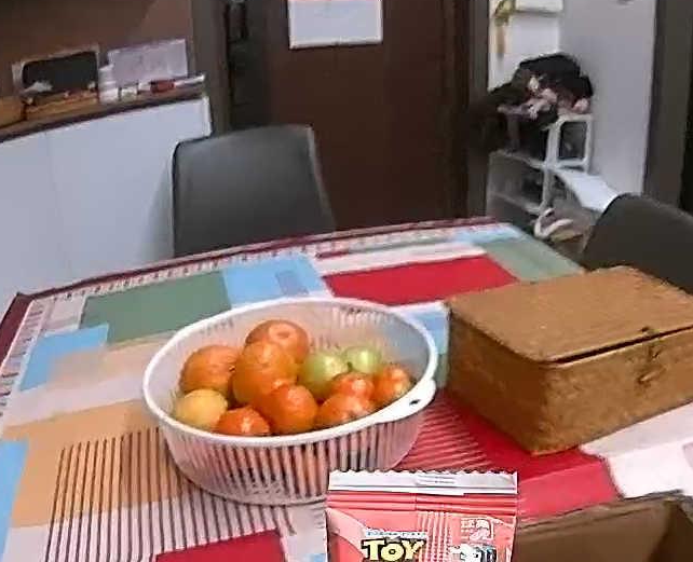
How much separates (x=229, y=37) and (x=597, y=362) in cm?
203.2

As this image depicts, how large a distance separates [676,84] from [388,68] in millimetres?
1044

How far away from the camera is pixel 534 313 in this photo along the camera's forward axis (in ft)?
1.97

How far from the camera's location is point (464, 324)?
603 millimetres

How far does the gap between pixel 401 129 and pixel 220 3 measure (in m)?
0.83

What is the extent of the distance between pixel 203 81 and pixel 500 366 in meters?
1.69

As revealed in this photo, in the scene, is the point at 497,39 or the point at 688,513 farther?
the point at 497,39

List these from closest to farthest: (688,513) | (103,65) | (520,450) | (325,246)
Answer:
(688,513) → (520,450) → (325,246) → (103,65)

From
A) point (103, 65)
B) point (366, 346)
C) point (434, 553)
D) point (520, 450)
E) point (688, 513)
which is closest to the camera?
point (434, 553)

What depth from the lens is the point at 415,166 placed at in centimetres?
257.5

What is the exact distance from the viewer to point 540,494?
487 mm

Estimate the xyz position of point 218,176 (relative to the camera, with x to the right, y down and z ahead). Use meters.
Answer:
(-0.322, -0.275, 1.660)

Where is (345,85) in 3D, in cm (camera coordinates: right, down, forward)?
(-1.3, -72.9, 238.9)

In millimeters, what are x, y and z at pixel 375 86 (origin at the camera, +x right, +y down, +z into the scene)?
(93, -735, 2419)

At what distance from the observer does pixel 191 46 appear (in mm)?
2007

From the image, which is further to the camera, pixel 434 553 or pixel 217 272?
pixel 217 272

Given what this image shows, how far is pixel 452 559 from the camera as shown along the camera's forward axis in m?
0.12

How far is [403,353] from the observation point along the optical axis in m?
0.63

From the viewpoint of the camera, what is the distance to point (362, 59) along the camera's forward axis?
2.37 metres

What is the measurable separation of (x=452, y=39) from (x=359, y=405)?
85.37 inches

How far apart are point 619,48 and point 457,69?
628mm

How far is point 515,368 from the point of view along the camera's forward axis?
1.775 feet

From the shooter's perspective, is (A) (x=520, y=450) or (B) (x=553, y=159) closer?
(A) (x=520, y=450)
